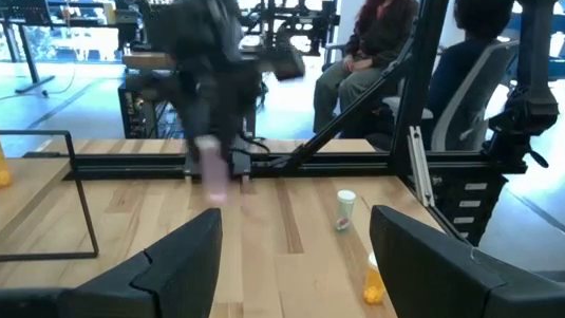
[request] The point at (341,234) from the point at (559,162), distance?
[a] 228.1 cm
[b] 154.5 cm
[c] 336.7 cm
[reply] c
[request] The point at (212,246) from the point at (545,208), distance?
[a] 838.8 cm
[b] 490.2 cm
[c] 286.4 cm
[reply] c
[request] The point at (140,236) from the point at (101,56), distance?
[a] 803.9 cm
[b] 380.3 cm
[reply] b
